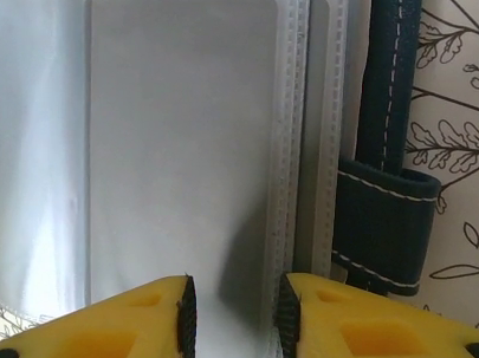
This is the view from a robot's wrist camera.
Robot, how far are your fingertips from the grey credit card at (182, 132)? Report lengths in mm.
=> Roughly 37 millimeters.
